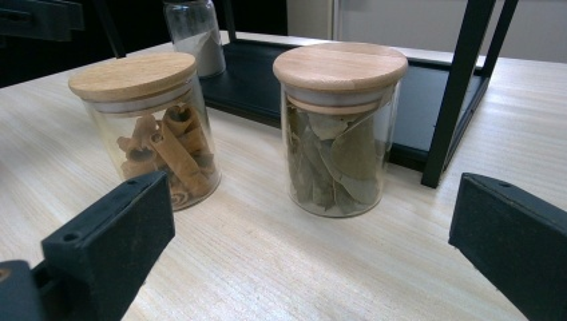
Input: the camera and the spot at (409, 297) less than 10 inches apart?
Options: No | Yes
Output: Yes
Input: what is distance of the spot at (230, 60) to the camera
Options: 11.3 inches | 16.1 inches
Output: 16.1 inches
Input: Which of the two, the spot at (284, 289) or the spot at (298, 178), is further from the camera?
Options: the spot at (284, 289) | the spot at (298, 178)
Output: the spot at (298, 178)
